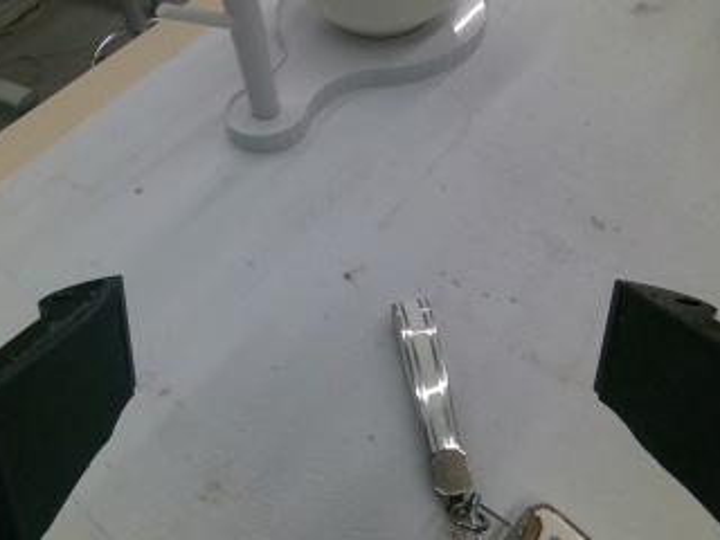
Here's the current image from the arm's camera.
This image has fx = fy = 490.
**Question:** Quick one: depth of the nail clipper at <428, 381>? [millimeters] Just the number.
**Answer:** 230

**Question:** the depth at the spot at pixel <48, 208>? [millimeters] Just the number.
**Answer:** 304

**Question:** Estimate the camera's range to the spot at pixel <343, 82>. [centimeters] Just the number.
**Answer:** 35.0

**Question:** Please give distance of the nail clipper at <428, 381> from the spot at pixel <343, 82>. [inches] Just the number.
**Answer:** 8.9

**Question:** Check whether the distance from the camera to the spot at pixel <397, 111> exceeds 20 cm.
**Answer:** Yep

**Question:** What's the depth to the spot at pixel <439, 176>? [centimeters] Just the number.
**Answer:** 31.4

